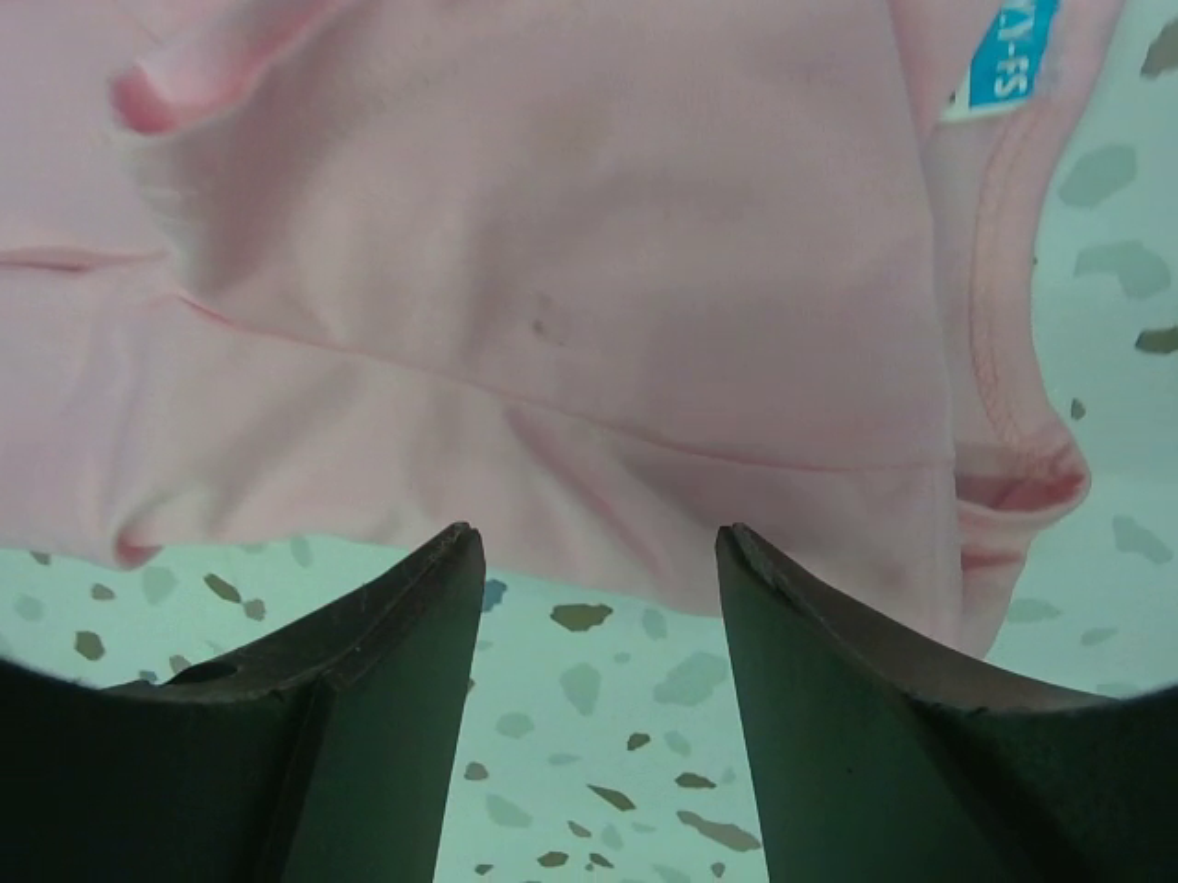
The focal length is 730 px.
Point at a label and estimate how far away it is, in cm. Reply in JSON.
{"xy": [1007, 59], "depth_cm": 13.8}
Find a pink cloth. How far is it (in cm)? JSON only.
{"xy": [595, 280], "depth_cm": 16.5}
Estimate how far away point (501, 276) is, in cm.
16.6
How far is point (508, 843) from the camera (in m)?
0.278
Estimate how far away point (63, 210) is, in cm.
18.4
